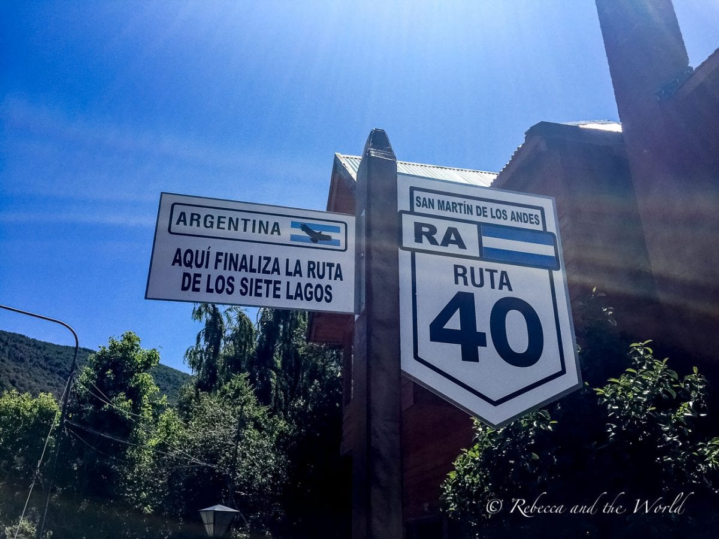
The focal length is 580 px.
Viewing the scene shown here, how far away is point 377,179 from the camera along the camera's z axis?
205cm

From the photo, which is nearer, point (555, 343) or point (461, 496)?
point (555, 343)

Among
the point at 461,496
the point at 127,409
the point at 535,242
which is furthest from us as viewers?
the point at 127,409

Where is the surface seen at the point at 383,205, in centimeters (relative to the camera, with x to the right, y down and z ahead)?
(8, -22, 202)

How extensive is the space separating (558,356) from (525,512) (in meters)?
2.89

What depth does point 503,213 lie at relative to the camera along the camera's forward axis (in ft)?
7.60

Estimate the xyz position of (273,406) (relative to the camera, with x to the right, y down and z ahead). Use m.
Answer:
(-3.46, 5.53, 23.30)

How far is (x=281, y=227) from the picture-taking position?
2.24 metres

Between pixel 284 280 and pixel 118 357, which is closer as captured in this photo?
pixel 284 280

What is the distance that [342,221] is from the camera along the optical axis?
2291 millimetres

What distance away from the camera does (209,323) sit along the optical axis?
28.9m

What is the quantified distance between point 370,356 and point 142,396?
35914mm

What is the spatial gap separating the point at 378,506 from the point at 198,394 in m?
27.5

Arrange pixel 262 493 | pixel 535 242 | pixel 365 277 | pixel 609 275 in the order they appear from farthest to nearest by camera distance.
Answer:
pixel 262 493 > pixel 609 275 > pixel 535 242 > pixel 365 277

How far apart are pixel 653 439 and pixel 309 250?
3359 mm

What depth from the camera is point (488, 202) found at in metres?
2.31

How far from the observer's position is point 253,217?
2230mm

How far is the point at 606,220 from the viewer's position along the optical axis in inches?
316

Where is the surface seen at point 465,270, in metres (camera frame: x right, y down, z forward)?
(0.38, 0.00, 2.08)

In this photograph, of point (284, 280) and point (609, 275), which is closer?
point (284, 280)

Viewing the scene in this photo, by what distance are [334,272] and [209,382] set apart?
28.0m

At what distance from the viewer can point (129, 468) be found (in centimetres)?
3206

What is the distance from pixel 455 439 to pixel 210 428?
561 inches
